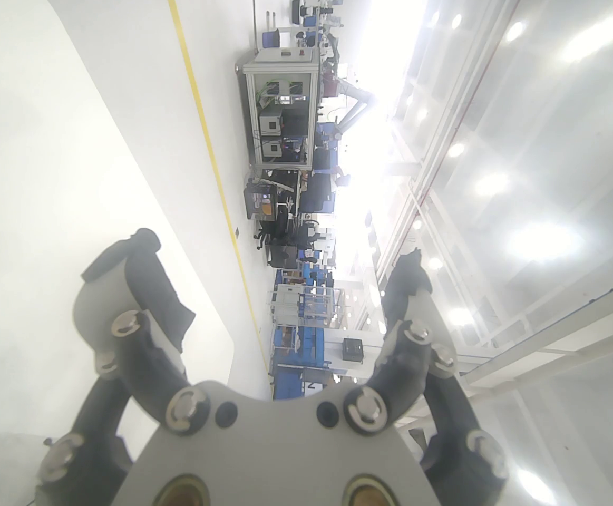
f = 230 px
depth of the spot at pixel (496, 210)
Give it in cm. 497 centimetres
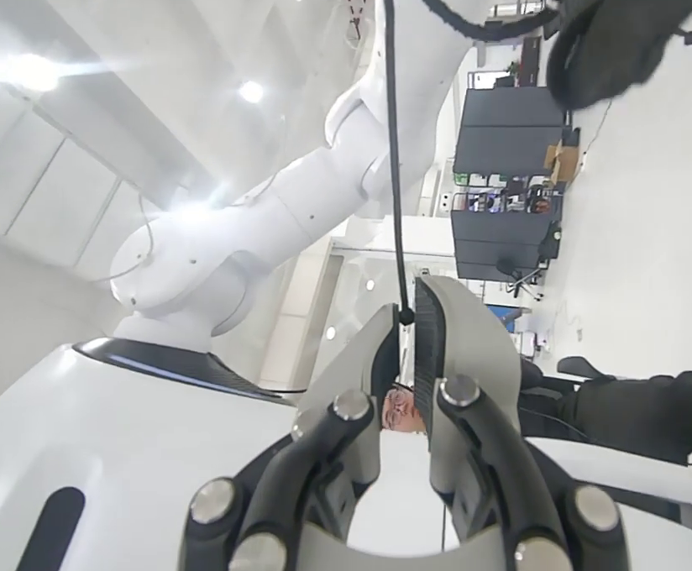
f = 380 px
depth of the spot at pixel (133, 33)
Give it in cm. 370 centimetres
